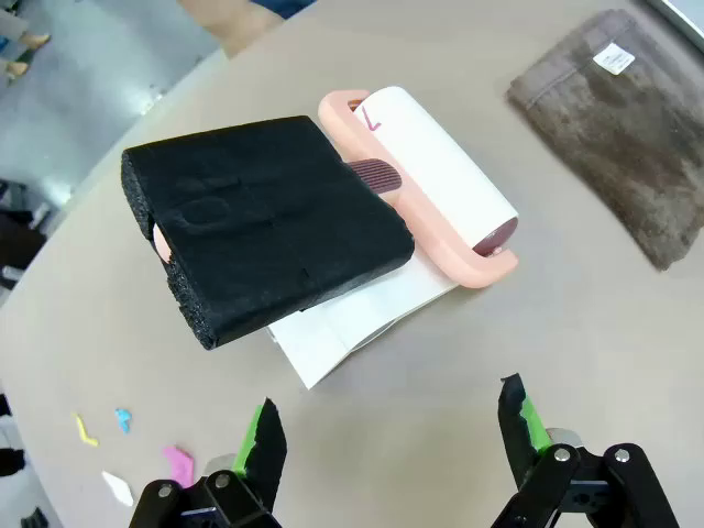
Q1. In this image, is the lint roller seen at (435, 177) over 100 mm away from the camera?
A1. Yes

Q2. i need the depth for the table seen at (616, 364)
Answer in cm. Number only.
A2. 20.8

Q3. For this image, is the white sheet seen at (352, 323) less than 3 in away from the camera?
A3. No

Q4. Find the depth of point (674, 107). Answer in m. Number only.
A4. 0.212

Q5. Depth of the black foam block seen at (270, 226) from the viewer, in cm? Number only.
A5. 13.2

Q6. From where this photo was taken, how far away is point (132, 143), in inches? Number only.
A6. 12.0

